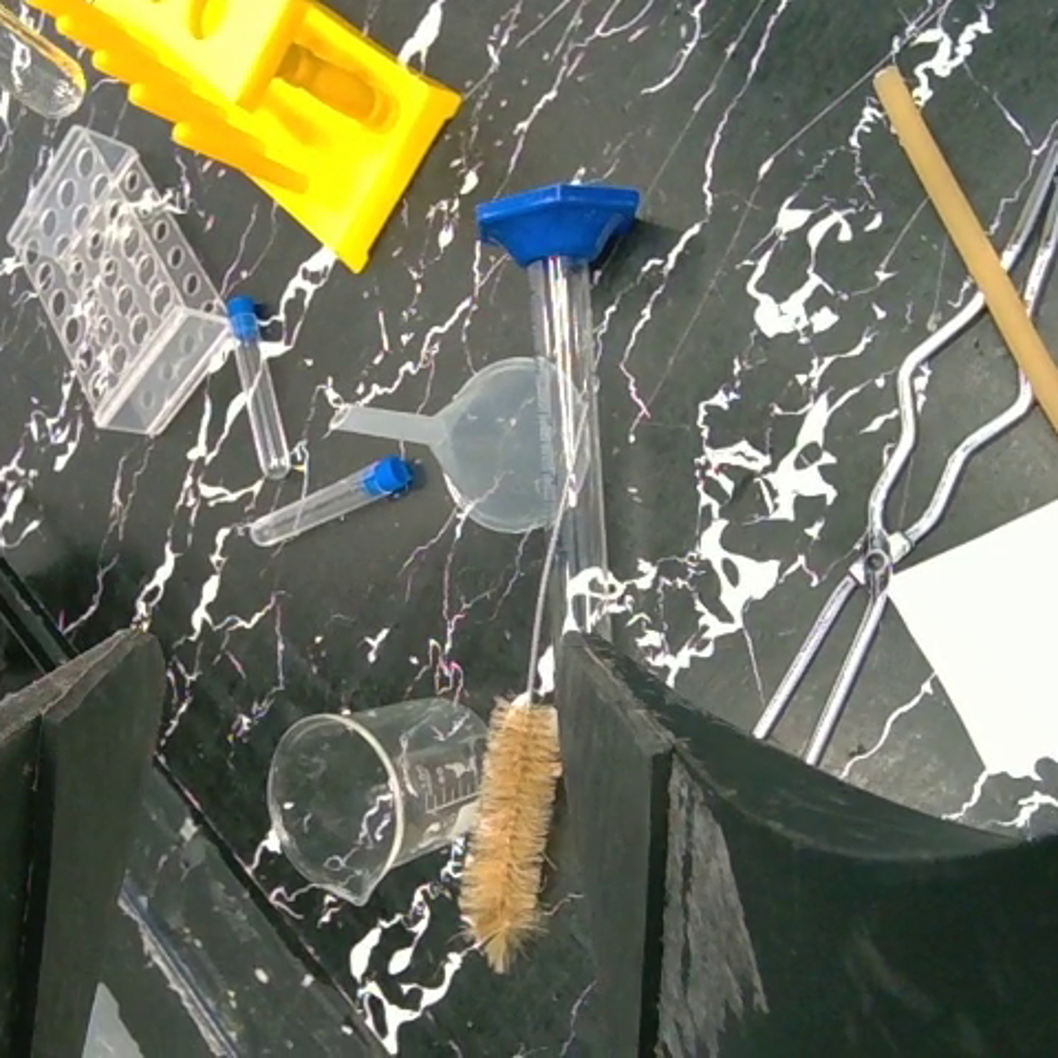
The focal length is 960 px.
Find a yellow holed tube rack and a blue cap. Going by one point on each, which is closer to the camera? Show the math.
Yellow holed tube rack: pixel (344, 120), depth ≈ 37.9 cm
Blue cap: pixel (554, 221), depth ≈ 29.7 cm
Compare the depths: 29.7 < 37.9
Answer: blue cap
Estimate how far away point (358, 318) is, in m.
0.400
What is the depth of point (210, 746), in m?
0.449
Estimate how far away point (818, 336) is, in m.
0.290
